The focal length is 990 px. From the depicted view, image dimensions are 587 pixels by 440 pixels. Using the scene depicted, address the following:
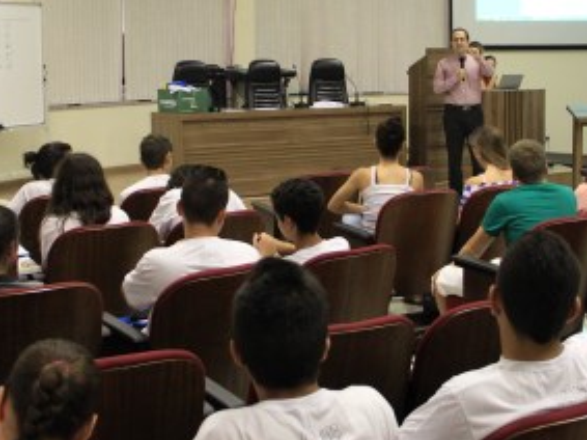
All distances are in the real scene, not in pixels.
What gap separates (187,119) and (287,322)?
6.54 metres

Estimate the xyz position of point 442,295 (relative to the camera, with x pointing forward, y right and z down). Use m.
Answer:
(3.99, 0.60, 0.30)

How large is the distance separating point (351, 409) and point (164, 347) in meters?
1.20

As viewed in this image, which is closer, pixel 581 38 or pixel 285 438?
pixel 285 438

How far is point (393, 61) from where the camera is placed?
1099 centimetres

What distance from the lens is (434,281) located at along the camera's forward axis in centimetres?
408

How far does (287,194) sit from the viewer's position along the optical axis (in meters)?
3.25

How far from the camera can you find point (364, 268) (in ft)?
10.4

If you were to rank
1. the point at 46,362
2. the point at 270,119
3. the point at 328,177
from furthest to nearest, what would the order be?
1. the point at 270,119
2. the point at 328,177
3. the point at 46,362

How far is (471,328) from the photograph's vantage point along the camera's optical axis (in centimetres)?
243

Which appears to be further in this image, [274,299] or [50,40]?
[50,40]

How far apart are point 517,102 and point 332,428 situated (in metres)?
7.06

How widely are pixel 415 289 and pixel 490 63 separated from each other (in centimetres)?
440

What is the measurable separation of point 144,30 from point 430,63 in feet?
9.68

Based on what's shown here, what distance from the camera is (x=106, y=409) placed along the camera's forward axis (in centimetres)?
209

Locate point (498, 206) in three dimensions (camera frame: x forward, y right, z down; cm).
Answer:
(397, 83, -5)

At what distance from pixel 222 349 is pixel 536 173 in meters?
1.72

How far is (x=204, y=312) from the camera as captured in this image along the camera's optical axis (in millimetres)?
2884

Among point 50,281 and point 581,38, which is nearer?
point 50,281

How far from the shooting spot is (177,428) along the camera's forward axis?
87.4 inches

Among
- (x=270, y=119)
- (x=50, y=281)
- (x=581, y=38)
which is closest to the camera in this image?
(x=50, y=281)

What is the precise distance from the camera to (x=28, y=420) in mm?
1529

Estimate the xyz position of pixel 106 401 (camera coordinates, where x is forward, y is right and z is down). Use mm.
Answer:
(2081, -382, 372)
